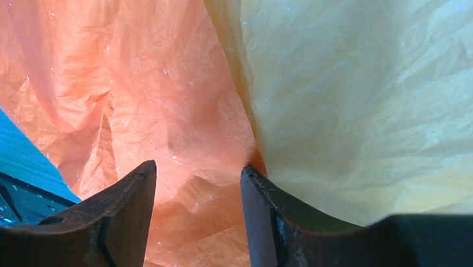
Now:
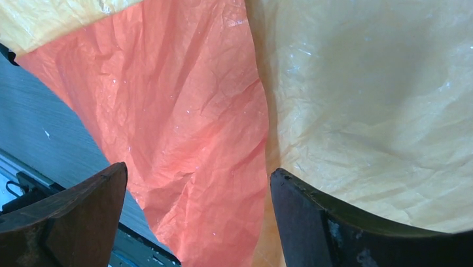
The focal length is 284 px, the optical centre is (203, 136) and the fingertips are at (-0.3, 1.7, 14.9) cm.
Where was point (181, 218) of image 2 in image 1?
[109, 164]
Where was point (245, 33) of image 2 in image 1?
out of view
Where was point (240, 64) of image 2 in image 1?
out of view
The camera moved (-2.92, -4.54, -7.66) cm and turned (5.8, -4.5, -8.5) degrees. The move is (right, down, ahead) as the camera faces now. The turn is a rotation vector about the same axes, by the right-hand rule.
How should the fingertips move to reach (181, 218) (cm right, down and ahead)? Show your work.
Match in image 1: (109, 164)
Lens distortion: small
With the camera's turn undone = (109, 164) rotated by (-5.8, 4.5, 8.5) degrees = (127, 180)
Shift in x = 127 − 181 = -54 px
Pixels from centre = 127 − 203 = -76 px
Depth = (focal length × move right − pixels from centre × move ahead) / shift = (284 × (-2.92) − (-76) × (-7.66)) / (-54) = (-829.28 − 582.16) / (-54) = -1411.44 / (-54) = 26.1 cm
Right of the camera = (x − centre x) × depth / focal length = (181 − 203) × 26.1 / 284 = -2.0 cm
Down from the camera = (y − centre y) × depth / focal length = (218 − 136) × 26.1 / 284 = 7.5 cm
From the fingertips = (right, down, depth) − fingertips = (-2.0, 7.5, 26.1) − (-0.3, 1.7, 14.9) = (-1.7, 5.8, 11.2) cm
Between the fingers? no
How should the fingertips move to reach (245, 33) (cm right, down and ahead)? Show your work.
Match in image 1: out of view, so can't triangulate
Estimated depth ≈ 15.7 cm
Right of the camera = (x − centre x) × depth / focal length = (245 − 203) × 15.7 / 284 = 2.3 cm
Down from the camera = (y − centre y) × depth / focal length = (33 − 136) × 15.7 / 284 = -5.7 cm
From the fingertips = (right, down, depth) − fingertips = (2.3, -5.7, 15.7) − (-0.3, 1.7, 14.9) = (2.6, -7.4, 0.8) cm
Between the fingers? no
